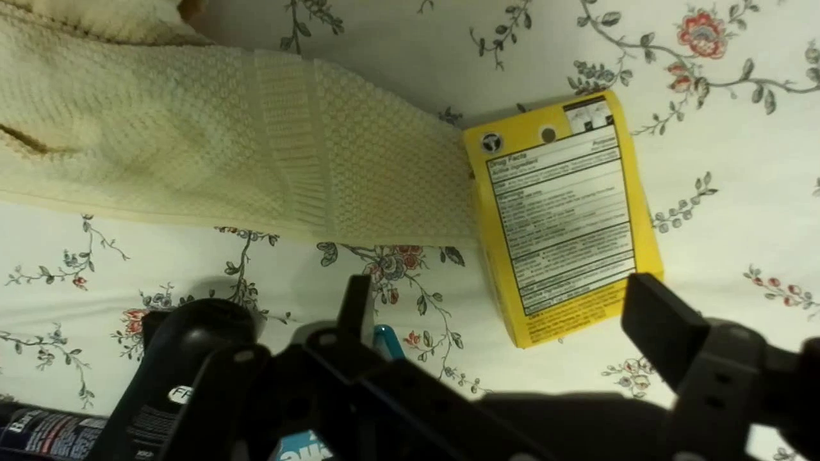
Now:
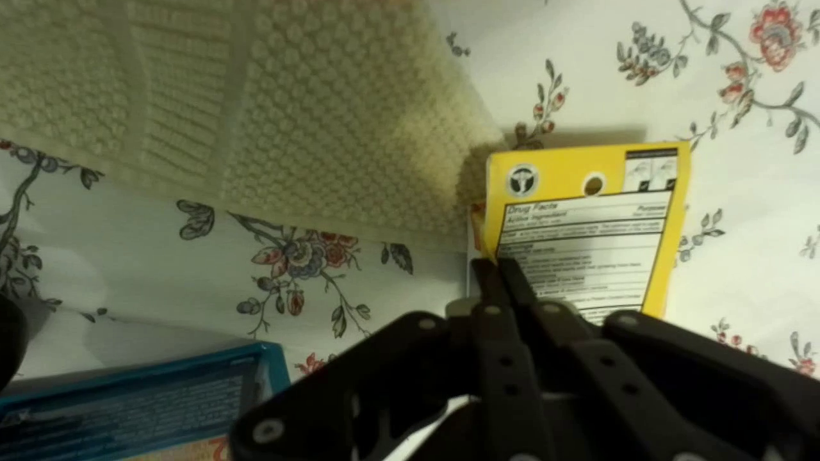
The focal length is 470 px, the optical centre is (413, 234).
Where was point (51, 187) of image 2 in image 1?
[256, 248]
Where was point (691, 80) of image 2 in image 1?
[640, 84]
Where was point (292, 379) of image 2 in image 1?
[403, 349]
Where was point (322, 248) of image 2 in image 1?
[401, 258]
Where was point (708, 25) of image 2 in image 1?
[638, 45]
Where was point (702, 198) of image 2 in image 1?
[690, 169]
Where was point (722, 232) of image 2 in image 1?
[716, 190]
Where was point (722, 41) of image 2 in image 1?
[656, 51]
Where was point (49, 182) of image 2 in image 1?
[255, 246]
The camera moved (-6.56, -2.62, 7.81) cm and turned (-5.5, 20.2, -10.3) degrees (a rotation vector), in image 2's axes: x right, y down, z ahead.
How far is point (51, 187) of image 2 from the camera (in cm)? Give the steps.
In image 1: (256, 248)
Lens distortion: small
Corrected for the turn = (256, 248) rotated by (5.5, -20.2, 10.3) degrees = (41, 149)
Parallax in y = 149 - 187 = -38 px
Pixels from centre = 149 - 234 = -85 px
Depth = (focal length * move down - pixels from centre * move ahead) / parallax = (470 * (-2.62) - (-85) * 7.81) / (-38) = (-1231.4 - (-663.85)) / (-38) = -567.55 / (-38) = 14.9 cm
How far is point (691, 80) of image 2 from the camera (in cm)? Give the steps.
In image 1: (640, 84)
Lens distortion: small
Corrected for the turn = (640, 84) rotated by (5.5, -20.2, 10.3) degrees = (488, 78)
Parallax in x = 488 - 691 = -203 px
Pixels from centre = 488 - 413 = 75 px
Depth = (focal length * move right - pixels from centre * move ahead) / parallax = (470 * (-6.56) - 75 * 7.81) / (-203) = (-3083.2 - 585.75) / (-203) = -3668.95 / (-203) = 18.1 cm
